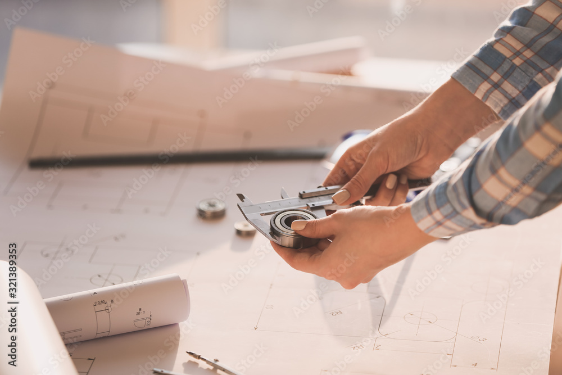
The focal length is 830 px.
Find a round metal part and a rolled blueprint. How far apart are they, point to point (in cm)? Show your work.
Round metal part: at (289, 233), depth ~ 95.1 cm
Rolled blueprint: at (121, 308), depth ~ 95.5 cm
Gap in the image plane ~ 21.1 cm
Depth gap = 95.5 - 95.1 = 0.4 cm
Total distance = sqrt(gap in the image plane**2 + depth gap**2) = sqrt(21.1**2 + 0.4**2) = 21.1 cm
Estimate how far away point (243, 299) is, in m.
1.046
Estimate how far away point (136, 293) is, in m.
0.965
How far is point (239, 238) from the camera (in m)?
1.178
